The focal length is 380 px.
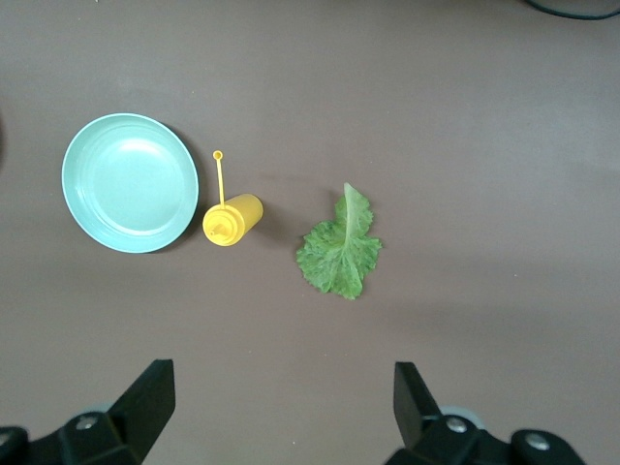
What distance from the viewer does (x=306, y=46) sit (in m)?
0.513

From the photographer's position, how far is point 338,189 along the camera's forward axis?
0.549 metres

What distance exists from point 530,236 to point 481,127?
0.582ft

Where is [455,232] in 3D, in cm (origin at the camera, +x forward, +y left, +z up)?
(55.4, -21.2, 0.3)

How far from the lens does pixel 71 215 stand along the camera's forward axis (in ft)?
1.875

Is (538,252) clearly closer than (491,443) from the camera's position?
No

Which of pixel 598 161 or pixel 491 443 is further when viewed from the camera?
pixel 598 161

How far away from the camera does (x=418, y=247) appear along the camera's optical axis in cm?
56.0

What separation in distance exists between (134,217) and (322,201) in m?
0.283

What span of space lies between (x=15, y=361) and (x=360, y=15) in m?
0.769

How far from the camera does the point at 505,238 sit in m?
0.552

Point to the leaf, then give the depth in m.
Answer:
(341, 247), 0.544 m

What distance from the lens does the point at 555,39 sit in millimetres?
500

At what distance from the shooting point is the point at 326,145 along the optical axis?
53.7cm

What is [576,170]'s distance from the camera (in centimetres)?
53.0

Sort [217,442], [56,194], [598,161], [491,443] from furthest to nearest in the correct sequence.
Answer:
[217,442] > [56,194] > [598,161] > [491,443]

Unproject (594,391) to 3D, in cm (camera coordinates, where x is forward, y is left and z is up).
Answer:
(59.3, -44.9, -25.2)

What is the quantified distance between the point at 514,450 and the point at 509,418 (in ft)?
2.061
